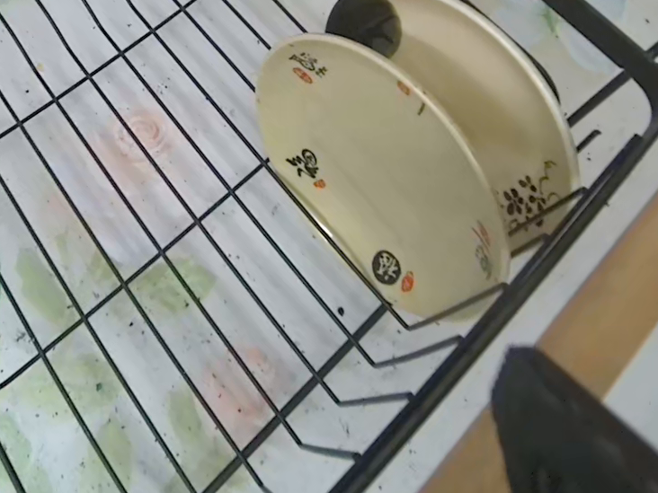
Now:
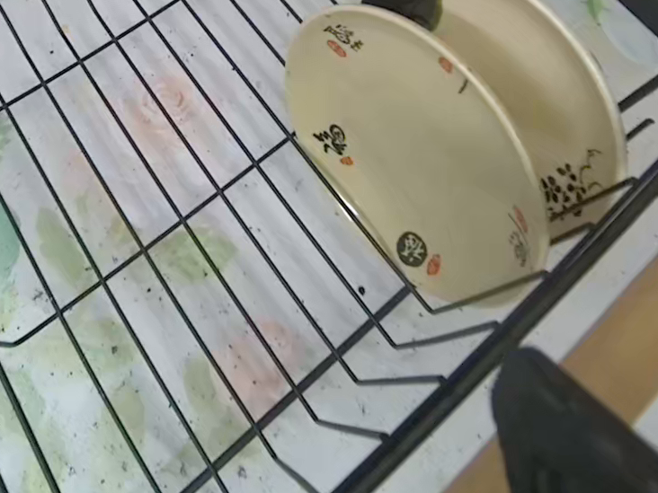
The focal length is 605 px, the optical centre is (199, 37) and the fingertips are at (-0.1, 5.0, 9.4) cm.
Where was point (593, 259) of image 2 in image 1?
[547, 269]
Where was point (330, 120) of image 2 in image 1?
[301, 145]
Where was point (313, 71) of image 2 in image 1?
[281, 99]
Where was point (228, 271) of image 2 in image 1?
[209, 300]
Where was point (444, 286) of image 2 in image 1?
[418, 303]
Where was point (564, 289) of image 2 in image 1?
[522, 300]
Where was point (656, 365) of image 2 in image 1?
[600, 369]
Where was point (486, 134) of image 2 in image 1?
[445, 153]
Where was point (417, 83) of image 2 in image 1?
[379, 107]
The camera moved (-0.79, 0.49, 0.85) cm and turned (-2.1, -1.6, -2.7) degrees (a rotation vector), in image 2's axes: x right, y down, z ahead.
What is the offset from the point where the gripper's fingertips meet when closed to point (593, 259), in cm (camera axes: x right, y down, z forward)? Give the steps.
In image 1: (547, 269)
Lens distortion: small
With the camera's turn undone = (547, 269) rotated by (2.1, 1.6, 2.7) degrees = (554, 264)
Parallax in x = 554 - 593 = -39 px
Pixels from centre = 554 - 199 = 355 px
Depth = (focal length * move right - pixels from centre * move ahead) / parallax = (605 * (-0.79) - 355 * 0.85) / (-39) = (-477.95 - 301.75) / (-39) = -779.7 / (-39) = 20.0 cm
Right of the camera ≈ 13.1 cm
Down from the camera ≈ 6.8 cm
From the fingertips = (right, down, depth) - fingertips = (13.1, 6.8, 20.0) - (-0.1, 5.0, 9.4) = (13.2, 1.8, 10.6) cm
Between the fingers? no
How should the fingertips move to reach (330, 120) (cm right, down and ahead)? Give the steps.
In image 1: (301, 145)
Lens distortion: small
With the camera's turn undone = (301, 145) rotated by (2.1, 1.6, 2.7) degrees = (313, 128)
Parallax in x = 313 - 330 = -17 px
Pixels from centre = 313 - 199 = 114 px
Depth = (focal length * move right - pixels from centre * move ahead) / parallax = (605 * (-0.79) - 114 * 0.85) / (-17) = (-477.95 - 96.9) / (-17) = -574.85 / (-17) = 33.8 cm
Right of the camera ≈ 7.3 cm
Down from the camera ≈ 4.3 cm
From the fingertips = (right, down, depth) - fingertips = (7.3, 4.3, 33.8) - (-0.1, 5.0, 9.4) = (7.4, -0.7, 24.4) cm
Between the fingers? no
